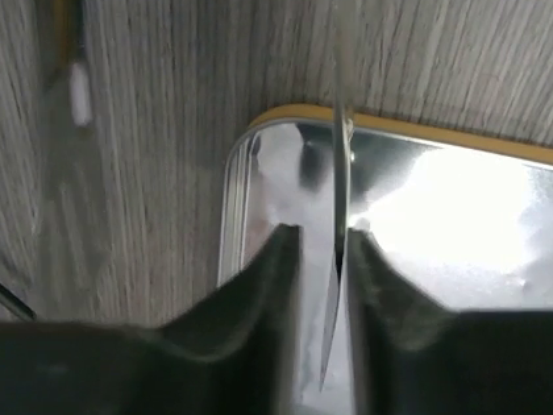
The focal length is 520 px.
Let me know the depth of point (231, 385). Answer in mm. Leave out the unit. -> 49
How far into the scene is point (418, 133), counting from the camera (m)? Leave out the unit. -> 0.138
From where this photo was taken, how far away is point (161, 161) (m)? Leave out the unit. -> 0.163
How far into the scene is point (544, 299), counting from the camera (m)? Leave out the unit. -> 0.174
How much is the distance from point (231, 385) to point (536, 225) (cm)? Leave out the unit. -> 13.5
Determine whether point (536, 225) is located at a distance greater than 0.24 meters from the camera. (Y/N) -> N
